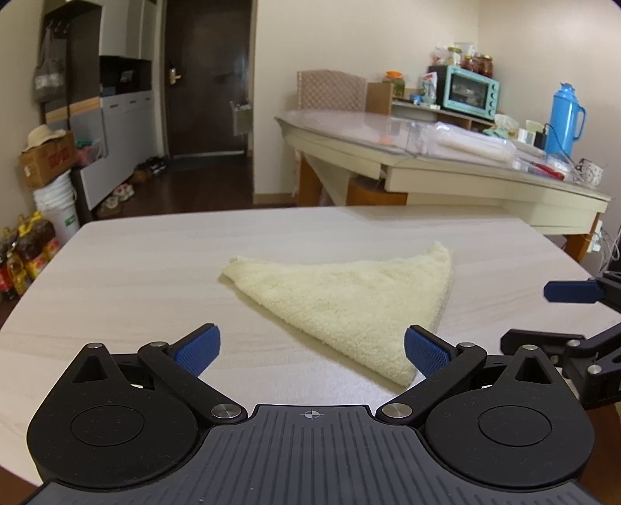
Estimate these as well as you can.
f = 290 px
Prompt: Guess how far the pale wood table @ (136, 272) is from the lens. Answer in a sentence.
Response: That's 11.1 in.

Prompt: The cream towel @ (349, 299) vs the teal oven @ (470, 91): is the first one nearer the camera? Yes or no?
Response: yes

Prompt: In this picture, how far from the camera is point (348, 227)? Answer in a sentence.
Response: It's 15.5 in away.

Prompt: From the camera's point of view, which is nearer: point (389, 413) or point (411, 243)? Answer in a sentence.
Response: Point (389, 413) is closer to the camera.

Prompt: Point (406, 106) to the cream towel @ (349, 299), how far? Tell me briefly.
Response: Somewhere around 70.1 in.

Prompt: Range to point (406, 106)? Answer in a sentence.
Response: It's about 63.0 in away.

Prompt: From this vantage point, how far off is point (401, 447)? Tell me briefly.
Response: 2.1 in or so.

